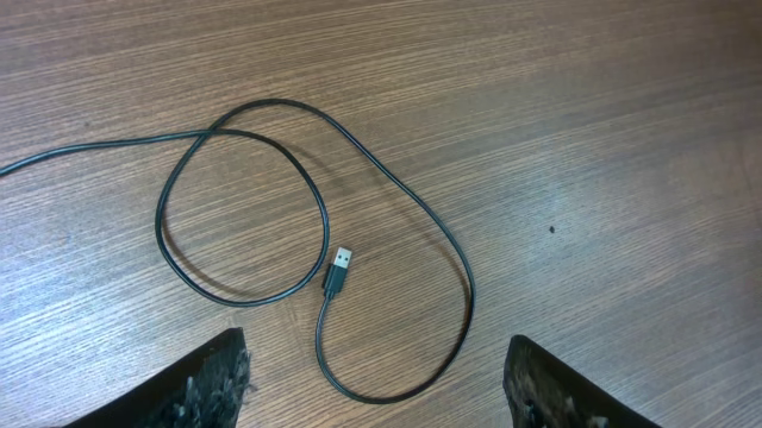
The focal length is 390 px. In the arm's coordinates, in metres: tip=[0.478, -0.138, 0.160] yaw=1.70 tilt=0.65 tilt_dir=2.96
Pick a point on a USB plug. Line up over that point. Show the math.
USB plug: at (337, 268)
Where the gripper would land: (322, 304)
Gap right in the picture ≈ 0.008 m
Gap up in the picture ≈ 0.023 m
Picture right, in the arm's axes = (cos(yaw), sin(yaw)) = (cos(1.70), sin(1.70)) = (-0.129, 0.992)
Picture up, in the arm's axes = (-sin(yaw), cos(yaw)) = (-0.992, -0.129)
Move = gap right × picture right + gap up × picture up = 0.008 × (-0.129, 0.992) + 0.023 × (-0.992, -0.129) = (-0.024, 0.005) m
New position = tip + move = (0.478, -0.138) + (-0.024, 0.005) = (0.454, -0.133) m
Distance to move = √((-0.024)² + 0.005²) = 0.025 m
Lined up already (within 0.02 m)? 0.025 ≥ 0.02, so no
